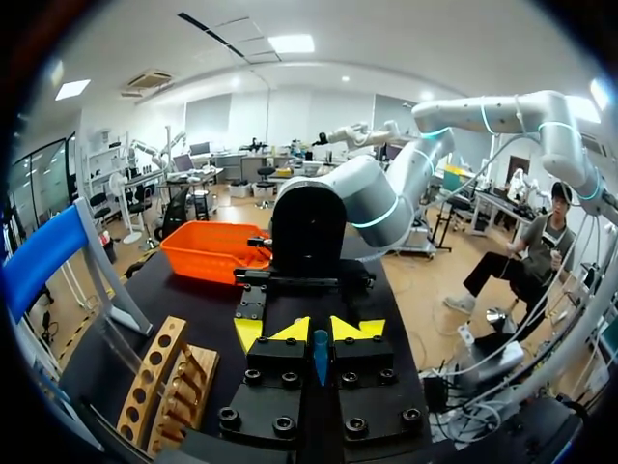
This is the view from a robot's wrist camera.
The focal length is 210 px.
Query: Which has the lower depth value, the surface at 274,149 or the surface at 209,237? Answer in JSON.
Result: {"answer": "surface at 209,237"}
Query: Is the surface at 269,80 or is the surface at 363,215 the farther one from the camera? Answer in JSON.
Result: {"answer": "surface at 269,80"}
Query: How far is the surface at 440,222 located from the surface at 363,215? Report lengths in meters. Answer in JSON.
Result: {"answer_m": 3.55}
Query: What's the distance from my viewpoint to the surface at 224,86? Report lengths in meters. Answer in JSON.
Result: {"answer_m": 3.35}
Query: Could you work out the distance between the surface at 297,145 and the surface at 274,149? Report lengths in meters. Answer in JSON.
Result: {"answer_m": 0.60}
